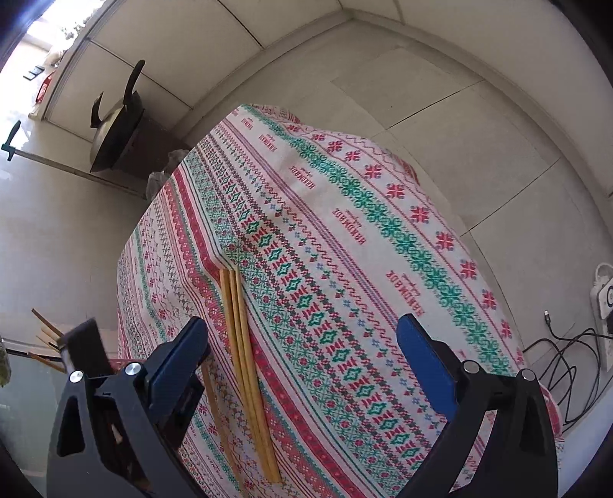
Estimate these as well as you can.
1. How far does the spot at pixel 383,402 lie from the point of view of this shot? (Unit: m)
About 0.144 m.
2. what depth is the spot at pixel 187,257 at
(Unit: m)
The depth is 0.271 m.
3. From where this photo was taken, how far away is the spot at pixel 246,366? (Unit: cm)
I'd estimate 20.1 cm.
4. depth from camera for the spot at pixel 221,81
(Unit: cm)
Around 76.4 cm.
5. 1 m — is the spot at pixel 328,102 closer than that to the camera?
Yes.
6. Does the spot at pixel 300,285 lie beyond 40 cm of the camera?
No.
